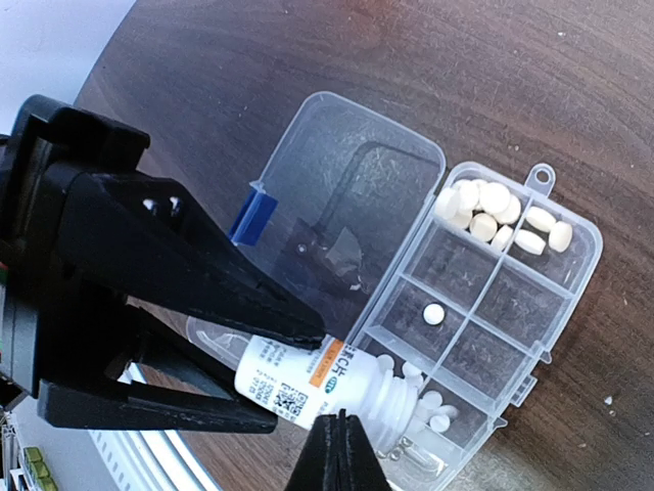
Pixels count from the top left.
**Is distance camera to the point at x=201, y=121 smaller than 60 cm?**
yes

**what is distance of the point at x=582, y=163 to the camera
I need it in centimeters. Number only.**
11.5

**How far is the point at x=295, y=365 from me, looking through this camera, in centimeters? Number only.**
9.6

